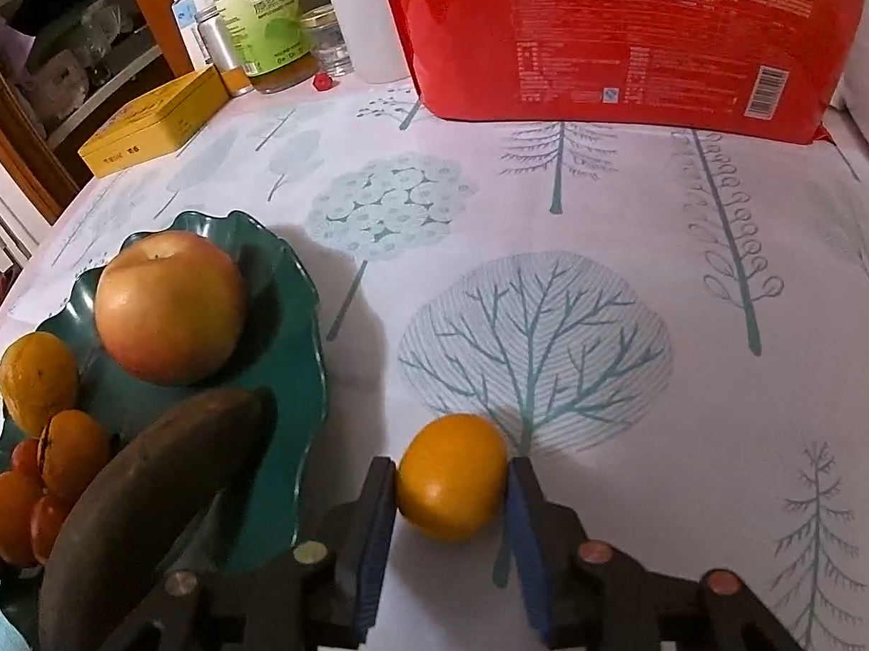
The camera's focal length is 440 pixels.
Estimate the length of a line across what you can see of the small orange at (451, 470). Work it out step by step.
True span ≈ 3.6 cm
Edges: (442, 542), (460, 412)
Apparent span = √((460 − 442)² + (542 − 412)²) = 131 px
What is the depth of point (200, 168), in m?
0.288
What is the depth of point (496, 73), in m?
0.204
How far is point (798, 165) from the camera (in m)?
0.190
